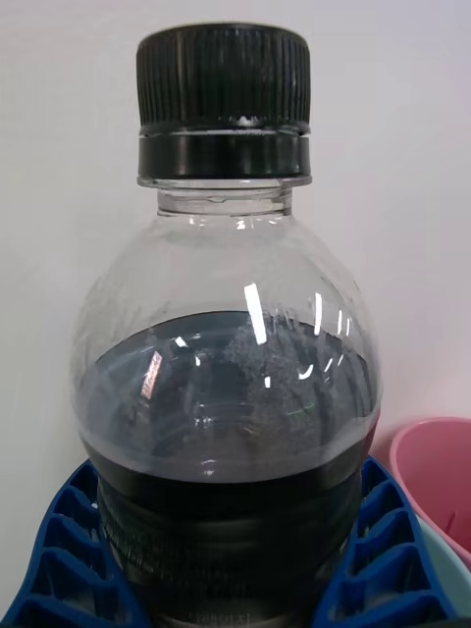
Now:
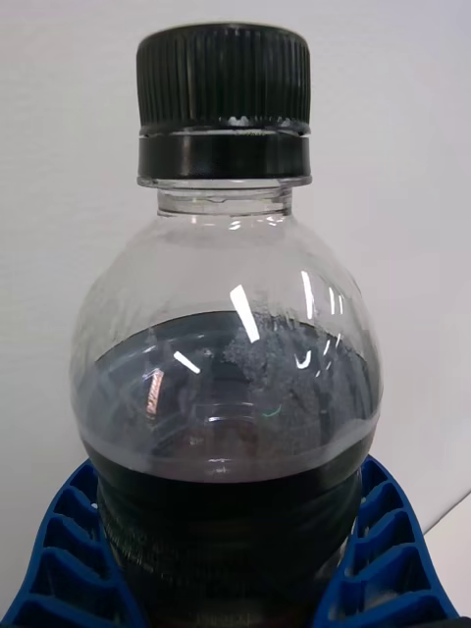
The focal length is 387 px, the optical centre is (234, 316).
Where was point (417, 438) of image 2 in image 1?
out of view
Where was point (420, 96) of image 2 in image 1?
out of view
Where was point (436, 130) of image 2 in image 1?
out of view
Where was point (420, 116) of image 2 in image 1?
out of view
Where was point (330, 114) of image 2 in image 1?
out of view
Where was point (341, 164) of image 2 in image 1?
out of view
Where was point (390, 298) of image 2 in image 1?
out of view
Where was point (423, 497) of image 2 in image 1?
out of view
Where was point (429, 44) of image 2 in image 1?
out of view
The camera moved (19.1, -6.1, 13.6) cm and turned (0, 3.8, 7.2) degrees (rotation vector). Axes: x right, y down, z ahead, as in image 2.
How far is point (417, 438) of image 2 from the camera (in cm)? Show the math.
Match in image 1: out of view, so can't triangulate
Estimated depth ≈ 36.1 cm
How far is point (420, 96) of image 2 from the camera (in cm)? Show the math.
Match in image 1: out of view, so can't triangulate
Estimated depth ≈ 24.7 cm
